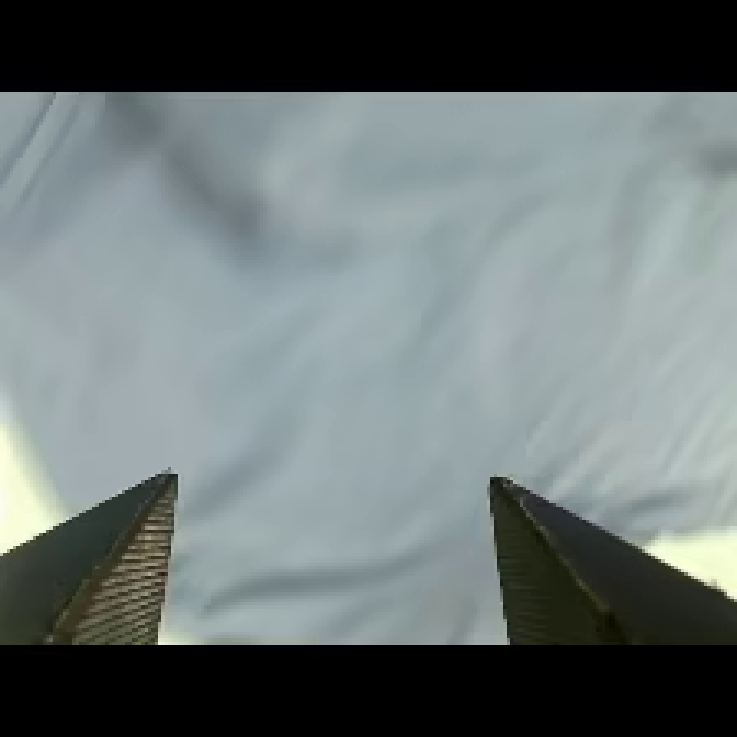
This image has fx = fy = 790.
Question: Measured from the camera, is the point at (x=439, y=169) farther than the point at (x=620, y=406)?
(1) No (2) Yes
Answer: (1) No

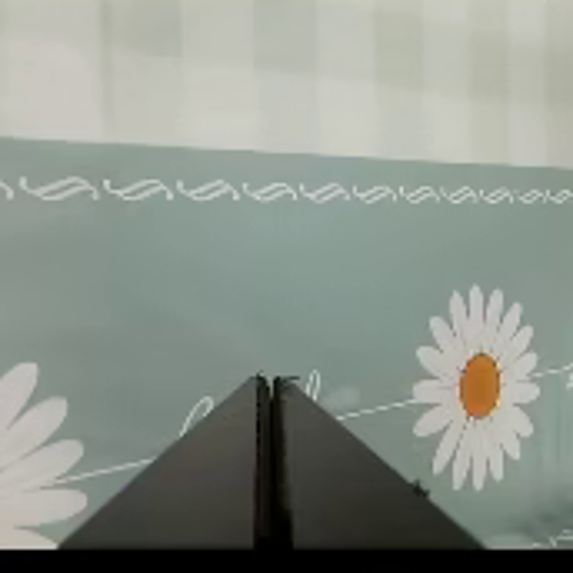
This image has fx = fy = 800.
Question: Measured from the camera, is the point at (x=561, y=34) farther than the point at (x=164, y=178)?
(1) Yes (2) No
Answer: (1) Yes

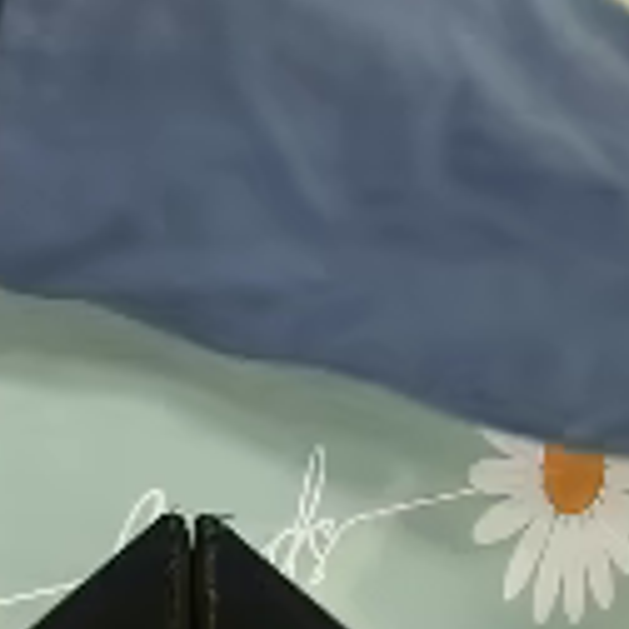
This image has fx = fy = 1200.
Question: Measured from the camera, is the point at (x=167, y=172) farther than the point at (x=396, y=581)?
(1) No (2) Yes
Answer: (1) No

